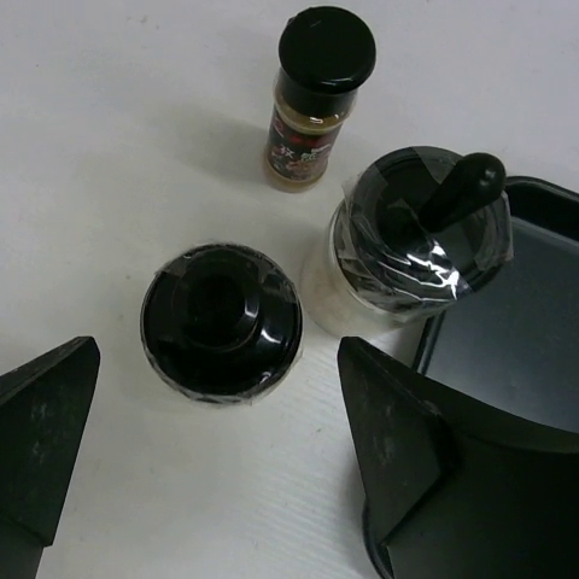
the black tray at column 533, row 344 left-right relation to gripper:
Right.
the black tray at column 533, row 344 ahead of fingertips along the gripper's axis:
71 mm.
